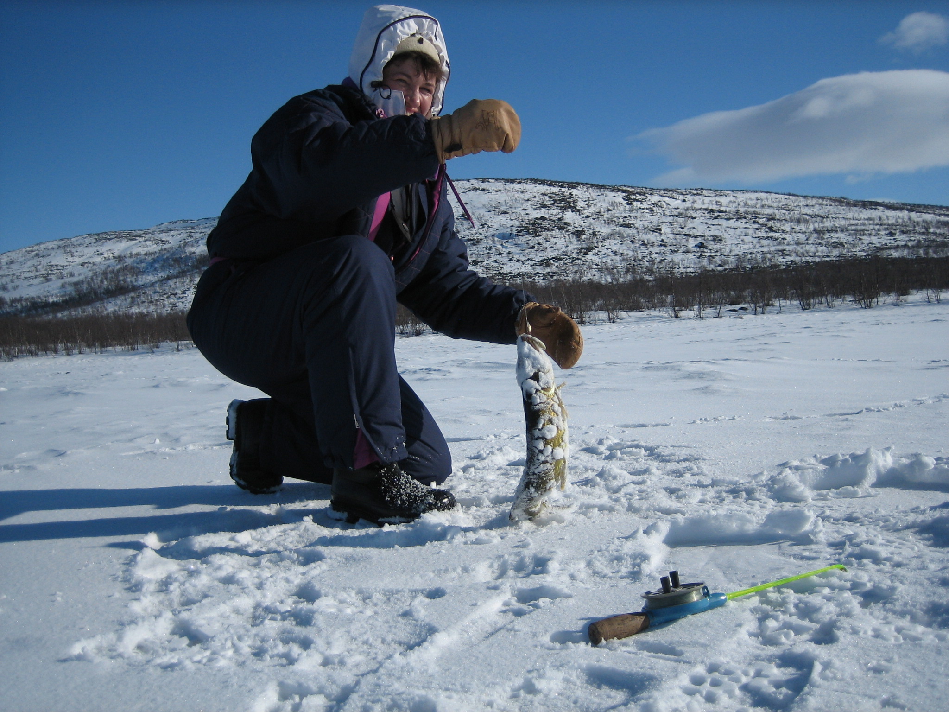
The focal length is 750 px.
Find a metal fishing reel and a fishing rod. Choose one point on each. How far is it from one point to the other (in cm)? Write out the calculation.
Metal fishing reel: at (674, 592), depth ≈ 109.4 cm
Fishing rod: at (677, 604), depth ≈ 109.2 cm
Gap across the image ≈ 1.7 cm
Depth gap = 109.4 - 109.2 = 0.2 cm
Total distance = √(gap across the image² + depth gap²) = √(1.7² + 0.2²) = 1.7 cm
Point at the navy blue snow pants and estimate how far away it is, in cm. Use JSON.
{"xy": [319, 357], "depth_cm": 157.4}
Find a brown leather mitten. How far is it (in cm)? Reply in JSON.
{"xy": [477, 129], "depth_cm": 137.1}
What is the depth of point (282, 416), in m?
1.952
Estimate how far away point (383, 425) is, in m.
1.573
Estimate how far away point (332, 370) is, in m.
1.552
